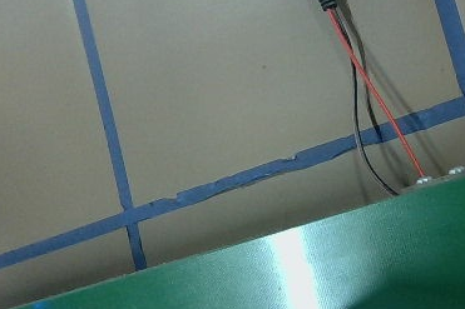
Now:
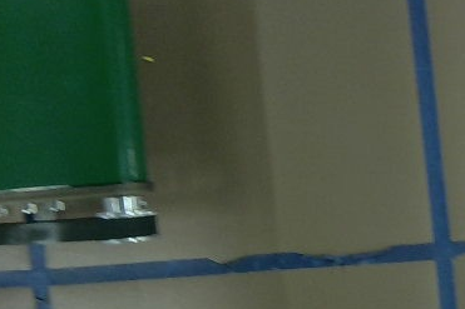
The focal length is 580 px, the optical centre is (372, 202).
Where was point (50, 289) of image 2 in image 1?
out of view
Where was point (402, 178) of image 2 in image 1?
out of view
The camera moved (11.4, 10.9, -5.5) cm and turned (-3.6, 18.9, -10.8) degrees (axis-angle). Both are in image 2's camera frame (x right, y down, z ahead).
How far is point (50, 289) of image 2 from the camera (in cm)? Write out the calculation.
Same point in image 1: out of view, so can't triangulate
Depth by eye ~ 36.3 cm
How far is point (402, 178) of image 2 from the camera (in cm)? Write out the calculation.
Same point in image 1: out of view, so can't triangulate
Depth by eye ~ 34.3 cm
